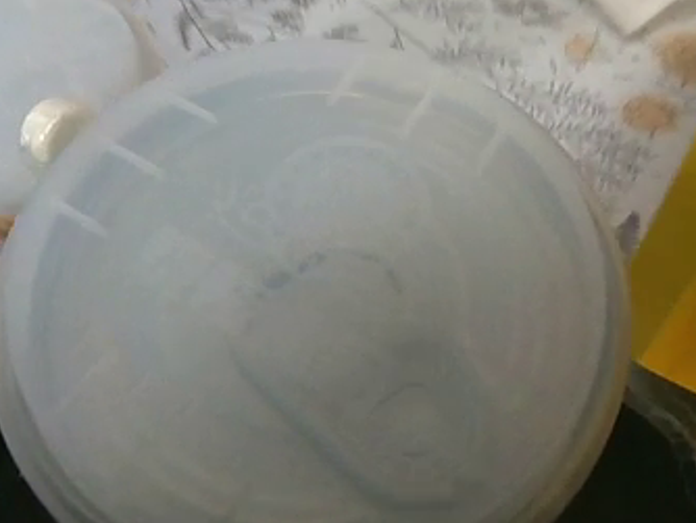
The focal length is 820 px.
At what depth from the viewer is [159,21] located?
15.40 inches

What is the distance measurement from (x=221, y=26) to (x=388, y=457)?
13.57 inches

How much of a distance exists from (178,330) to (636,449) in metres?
0.054

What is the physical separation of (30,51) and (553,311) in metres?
0.159

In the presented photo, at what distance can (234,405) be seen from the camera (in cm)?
7.7

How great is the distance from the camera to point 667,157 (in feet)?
1.107

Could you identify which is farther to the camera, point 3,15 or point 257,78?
point 3,15

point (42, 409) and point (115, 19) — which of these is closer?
point (42, 409)

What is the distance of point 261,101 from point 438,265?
0.028m

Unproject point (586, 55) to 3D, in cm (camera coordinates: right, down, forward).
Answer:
(10.7, -9.3, 36.4)

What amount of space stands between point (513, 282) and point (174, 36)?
0.338m

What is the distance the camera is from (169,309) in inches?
3.18

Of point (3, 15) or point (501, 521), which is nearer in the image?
point (501, 521)

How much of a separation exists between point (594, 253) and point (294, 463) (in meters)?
0.037

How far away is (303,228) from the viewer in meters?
0.084

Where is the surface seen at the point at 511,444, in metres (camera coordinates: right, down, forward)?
(0.015, 0.017, 0.076)

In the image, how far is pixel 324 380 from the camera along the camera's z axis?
0.078m

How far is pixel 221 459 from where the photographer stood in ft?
0.245

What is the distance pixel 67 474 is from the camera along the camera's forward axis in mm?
75

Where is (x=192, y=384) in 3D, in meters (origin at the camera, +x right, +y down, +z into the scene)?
(-0.015, 0.012, 0.078)

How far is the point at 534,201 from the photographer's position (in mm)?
86
